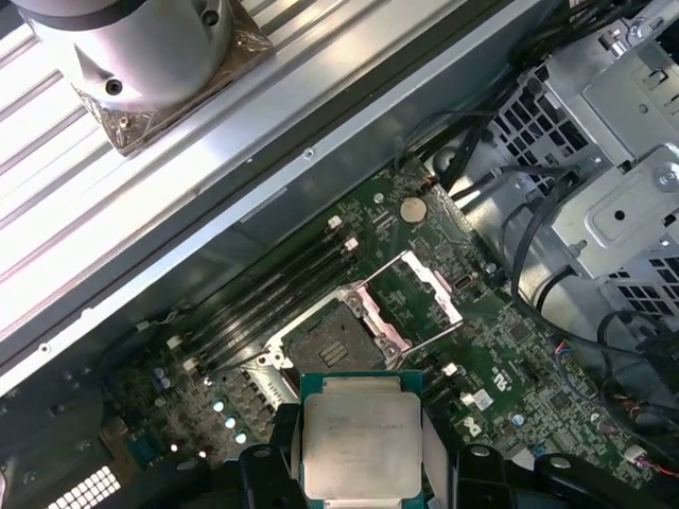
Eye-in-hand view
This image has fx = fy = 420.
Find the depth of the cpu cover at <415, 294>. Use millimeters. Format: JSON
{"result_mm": 321}
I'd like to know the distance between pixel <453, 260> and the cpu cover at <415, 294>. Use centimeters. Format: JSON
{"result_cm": 3.9}
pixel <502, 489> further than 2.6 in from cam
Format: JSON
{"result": true}
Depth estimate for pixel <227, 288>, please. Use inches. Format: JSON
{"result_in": 12.7}
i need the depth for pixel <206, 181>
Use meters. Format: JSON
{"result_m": 0.354}
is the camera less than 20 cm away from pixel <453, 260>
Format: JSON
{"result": false}
